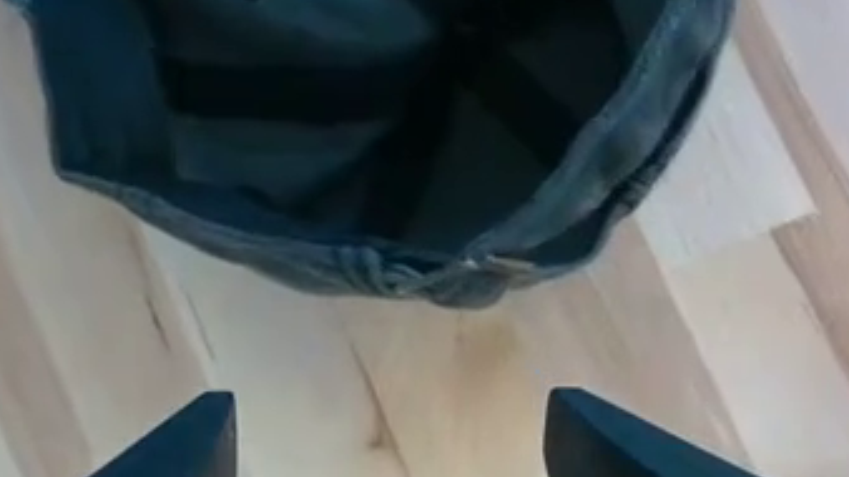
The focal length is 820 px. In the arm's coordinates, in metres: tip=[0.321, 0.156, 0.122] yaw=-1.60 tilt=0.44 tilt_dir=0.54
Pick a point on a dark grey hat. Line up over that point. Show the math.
Dark grey hat: at (380, 38)
Going straight down, the gripper lands at: (477, 364)
Gap right in the image ~ -0.027 m
Gap up in the image ~ 0.093 m
Image right, in the arm's axes = (cos(yaw), sin(yaw)) = (cos(-1.60), sin(-1.60)) = (-0.029, -1.000)
Image up, in the arm's axes = (-sin(yaw), cos(yaw)) = (1.000, -0.029)
Move = gap right * image right + gap up * image up = -0.027 * (-0.029, -1.000) + 0.093 * (1.000, -0.029) = (0.094, 0.024) m
Goal = tip + move = (0.321, 0.156) + (0.094, 0.024) = (0.415, 0.180) m
Length of the move = sqrt(0.094**2 + 0.024**2) = 0.097 m
Lined up before the move (within 0.02 m)? 0.097 >= 0.02, so no
